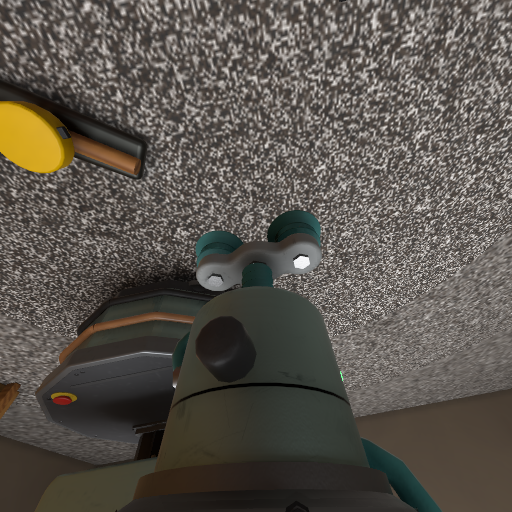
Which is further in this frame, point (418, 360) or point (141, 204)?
point (418, 360)

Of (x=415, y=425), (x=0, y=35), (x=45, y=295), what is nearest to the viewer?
(x=0, y=35)

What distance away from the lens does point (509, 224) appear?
2.055ft

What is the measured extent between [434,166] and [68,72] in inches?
29.70

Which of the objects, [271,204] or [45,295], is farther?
[45,295]

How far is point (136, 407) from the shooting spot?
52.0 cm

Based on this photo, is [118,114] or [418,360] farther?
[418,360]

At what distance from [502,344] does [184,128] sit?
1735mm

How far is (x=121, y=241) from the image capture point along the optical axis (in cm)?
53.2

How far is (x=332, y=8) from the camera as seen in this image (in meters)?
0.332

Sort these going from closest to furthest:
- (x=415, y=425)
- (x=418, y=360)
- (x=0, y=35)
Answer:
(x=0, y=35)
(x=418, y=360)
(x=415, y=425)

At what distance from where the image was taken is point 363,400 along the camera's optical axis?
1.373 metres

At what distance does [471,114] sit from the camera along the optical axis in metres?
0.441

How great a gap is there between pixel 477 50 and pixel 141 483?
68.5 cm

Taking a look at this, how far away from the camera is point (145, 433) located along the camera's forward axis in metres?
0.574

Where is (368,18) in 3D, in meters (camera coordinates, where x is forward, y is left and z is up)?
(0.343, -0.184, 0.388)

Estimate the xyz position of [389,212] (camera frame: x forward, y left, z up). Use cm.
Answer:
(56.1, -35.7, 11.6)

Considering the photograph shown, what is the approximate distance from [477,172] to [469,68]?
0.241 meters

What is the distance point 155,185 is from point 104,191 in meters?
0.111

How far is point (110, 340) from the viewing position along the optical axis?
43.9 centimetres

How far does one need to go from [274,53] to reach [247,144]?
0.478ft

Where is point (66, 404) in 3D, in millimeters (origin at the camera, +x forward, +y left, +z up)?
(475, 430, -337)

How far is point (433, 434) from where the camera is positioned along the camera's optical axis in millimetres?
1419
